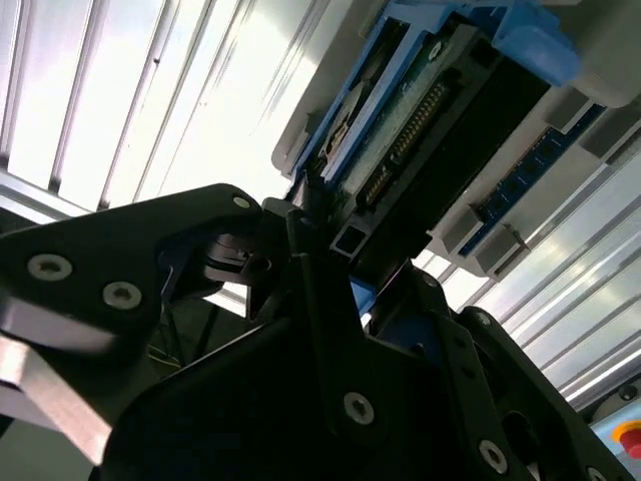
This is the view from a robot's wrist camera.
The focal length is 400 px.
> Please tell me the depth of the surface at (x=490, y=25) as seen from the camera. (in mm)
Approx. 96 millimeters
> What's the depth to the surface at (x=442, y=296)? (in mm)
Approx. 120 millimeters
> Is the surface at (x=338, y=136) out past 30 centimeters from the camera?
No
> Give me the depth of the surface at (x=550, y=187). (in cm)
Approx. 29.2 centimeters
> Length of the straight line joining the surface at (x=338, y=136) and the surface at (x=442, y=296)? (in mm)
Approx. 84 millimeters
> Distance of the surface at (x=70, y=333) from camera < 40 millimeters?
No
